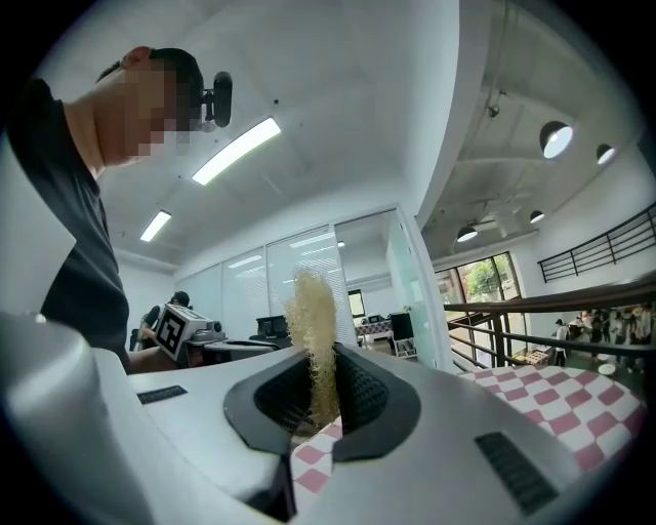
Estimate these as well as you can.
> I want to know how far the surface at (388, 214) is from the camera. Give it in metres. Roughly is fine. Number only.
2.0
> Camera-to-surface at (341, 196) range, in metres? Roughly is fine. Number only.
2.0
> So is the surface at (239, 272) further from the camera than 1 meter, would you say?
Yes.
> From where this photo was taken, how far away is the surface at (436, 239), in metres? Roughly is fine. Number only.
3.6
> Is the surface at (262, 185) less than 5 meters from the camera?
Yes.
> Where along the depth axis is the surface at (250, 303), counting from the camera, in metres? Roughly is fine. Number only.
2.0
